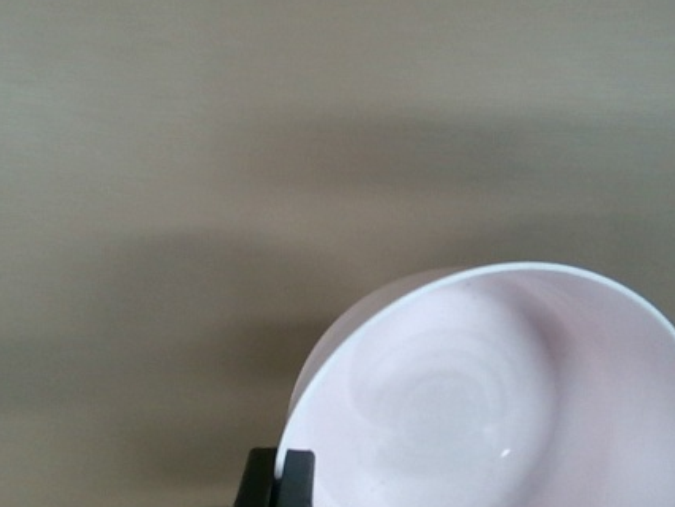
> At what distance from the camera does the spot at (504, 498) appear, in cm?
19.7 centimeters
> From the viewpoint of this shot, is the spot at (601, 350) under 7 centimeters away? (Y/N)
N
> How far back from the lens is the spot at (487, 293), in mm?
190 millimeters
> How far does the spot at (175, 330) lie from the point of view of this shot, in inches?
10.5 inches
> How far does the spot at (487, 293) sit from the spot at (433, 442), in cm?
5.1 centimeters
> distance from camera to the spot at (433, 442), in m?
0.197 meters
